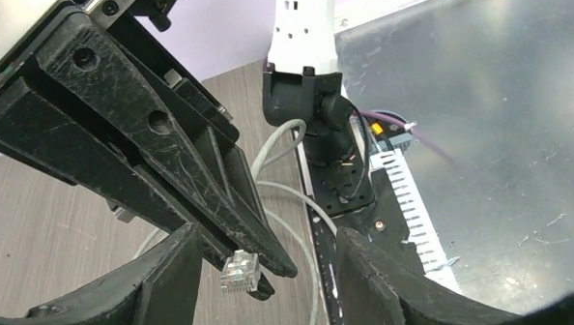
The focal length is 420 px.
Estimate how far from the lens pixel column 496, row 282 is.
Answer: 15.7 inches
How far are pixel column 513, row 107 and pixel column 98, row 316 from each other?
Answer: 22.0 inches
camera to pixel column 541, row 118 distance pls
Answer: 19.6 inches
